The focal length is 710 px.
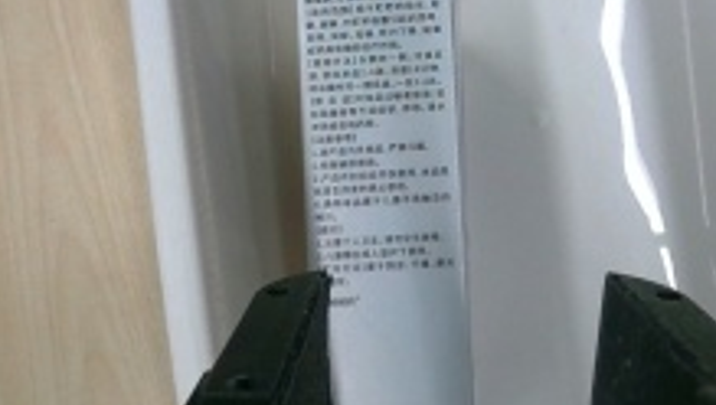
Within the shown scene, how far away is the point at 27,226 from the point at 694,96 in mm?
240

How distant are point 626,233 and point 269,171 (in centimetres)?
12.6

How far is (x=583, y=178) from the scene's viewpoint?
0.245 m

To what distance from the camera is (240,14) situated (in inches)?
10.29

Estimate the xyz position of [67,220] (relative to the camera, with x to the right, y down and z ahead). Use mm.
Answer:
(-103, 7, 259)

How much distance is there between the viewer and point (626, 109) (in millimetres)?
247

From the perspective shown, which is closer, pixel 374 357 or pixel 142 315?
pixel 374 357

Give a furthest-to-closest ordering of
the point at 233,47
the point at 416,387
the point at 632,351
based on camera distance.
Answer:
the point at 233,47
the point at 416,387
the point at 632,351

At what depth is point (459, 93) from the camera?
161mm

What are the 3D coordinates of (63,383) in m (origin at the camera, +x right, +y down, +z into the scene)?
(-0.104, 0.065, 0.252)

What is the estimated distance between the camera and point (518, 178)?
0.247m

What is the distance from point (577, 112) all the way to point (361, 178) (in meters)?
0.119

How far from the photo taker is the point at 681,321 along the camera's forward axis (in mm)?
82

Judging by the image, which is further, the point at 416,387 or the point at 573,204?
the point at 573,204

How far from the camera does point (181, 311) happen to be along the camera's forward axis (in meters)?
0.113

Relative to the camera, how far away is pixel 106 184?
0.259m

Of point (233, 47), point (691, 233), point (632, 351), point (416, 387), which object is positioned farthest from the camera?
point (233, 47)

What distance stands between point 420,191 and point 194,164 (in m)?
0.054

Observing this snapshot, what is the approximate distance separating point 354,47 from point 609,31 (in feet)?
0.418

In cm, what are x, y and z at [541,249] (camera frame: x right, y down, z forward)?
(6.4, 1.7, 24.3)

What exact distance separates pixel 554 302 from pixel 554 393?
0.104 feet

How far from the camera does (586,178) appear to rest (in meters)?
0.245

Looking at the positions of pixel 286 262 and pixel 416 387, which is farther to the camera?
pixel 286 262
